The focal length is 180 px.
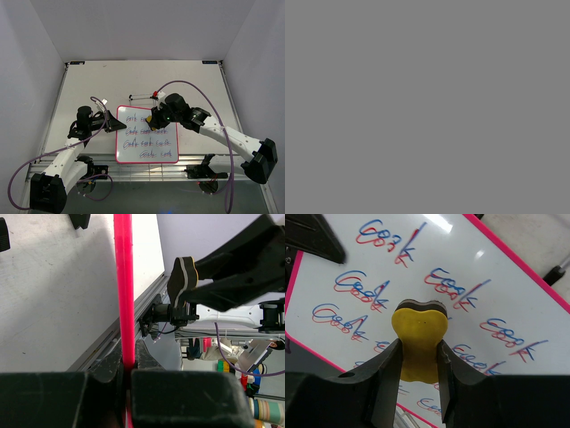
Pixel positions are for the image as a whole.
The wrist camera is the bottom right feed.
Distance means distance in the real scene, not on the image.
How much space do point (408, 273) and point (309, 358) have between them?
39.2cm

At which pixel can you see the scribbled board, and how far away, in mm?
[509, 298], 188 mm

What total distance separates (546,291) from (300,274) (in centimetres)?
27.2

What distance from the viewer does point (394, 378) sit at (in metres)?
0.113

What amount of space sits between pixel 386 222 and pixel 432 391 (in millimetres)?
233

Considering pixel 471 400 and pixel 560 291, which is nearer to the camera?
pixel 471 400

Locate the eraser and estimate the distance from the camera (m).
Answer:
(419,344), 0.133 m

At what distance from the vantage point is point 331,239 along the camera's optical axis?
174 mm

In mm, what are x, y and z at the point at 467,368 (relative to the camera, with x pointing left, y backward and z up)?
(-20, -87, -23)

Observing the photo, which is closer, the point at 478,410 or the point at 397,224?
the point at 478,410

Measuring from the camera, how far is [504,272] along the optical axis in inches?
6.84

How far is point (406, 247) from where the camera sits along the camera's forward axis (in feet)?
0.568

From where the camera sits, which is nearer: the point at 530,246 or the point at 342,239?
the point at 342,239

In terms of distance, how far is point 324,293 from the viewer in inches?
8.43

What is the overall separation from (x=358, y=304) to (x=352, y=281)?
0.098ft

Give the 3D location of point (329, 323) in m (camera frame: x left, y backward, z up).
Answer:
(0.134, -0.240, -0.004)

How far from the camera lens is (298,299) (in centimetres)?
22.4

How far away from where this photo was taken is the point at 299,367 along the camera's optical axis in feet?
1.470

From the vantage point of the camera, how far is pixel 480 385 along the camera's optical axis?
0.041 metres
